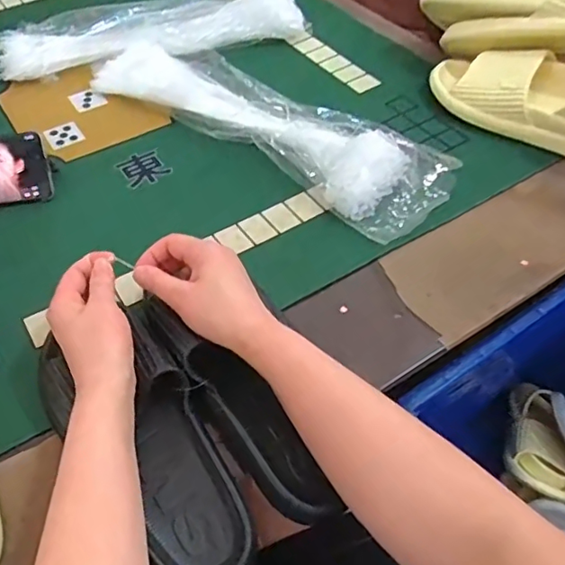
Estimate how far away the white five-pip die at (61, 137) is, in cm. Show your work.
Edge pixels: (46, 142), (80, 129)
True span ≈ 4.8 cm
Span in the image = √((80 − 46)² + (142 − 129)²) = 36 px
Focal length ≈ 540 px
Distance = focal length × true span / span in the image = 540 × 4.8 / 36 = 72.0 cm
